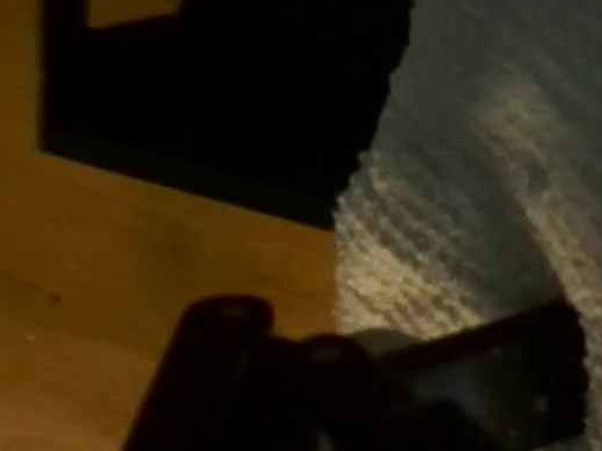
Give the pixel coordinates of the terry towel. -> (595, 73)
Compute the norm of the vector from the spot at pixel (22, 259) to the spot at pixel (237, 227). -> That's roughly 0.139 m.
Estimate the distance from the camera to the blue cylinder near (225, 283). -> I can't spot any blue cylinder.
